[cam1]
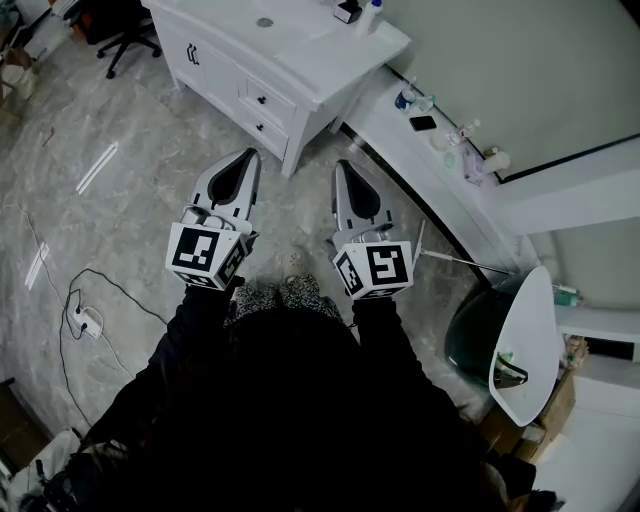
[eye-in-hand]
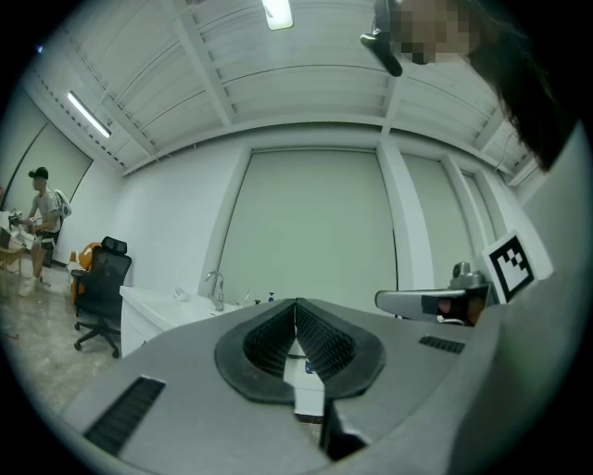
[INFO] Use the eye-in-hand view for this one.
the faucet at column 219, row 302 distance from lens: 0.75 m.
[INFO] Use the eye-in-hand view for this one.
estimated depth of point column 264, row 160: 1.57 m.
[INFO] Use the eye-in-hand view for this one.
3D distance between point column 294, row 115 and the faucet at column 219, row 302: 1.87 m.
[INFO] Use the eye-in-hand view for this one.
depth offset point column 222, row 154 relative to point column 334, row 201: 0.22 m.
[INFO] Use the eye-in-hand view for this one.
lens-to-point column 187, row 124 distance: 1.43 m.
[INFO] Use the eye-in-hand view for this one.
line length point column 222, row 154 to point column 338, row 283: 1.90 m.
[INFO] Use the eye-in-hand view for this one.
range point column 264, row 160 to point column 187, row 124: 1.43 m.
